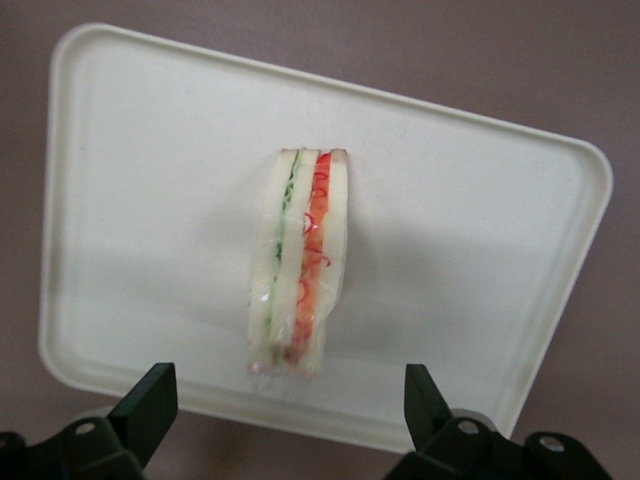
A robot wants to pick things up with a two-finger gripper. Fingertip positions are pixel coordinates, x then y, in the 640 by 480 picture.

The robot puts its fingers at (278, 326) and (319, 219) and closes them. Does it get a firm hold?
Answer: No

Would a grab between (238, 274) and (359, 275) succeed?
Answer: Yes

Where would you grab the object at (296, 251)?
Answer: [[239, 252], [359, 269]]

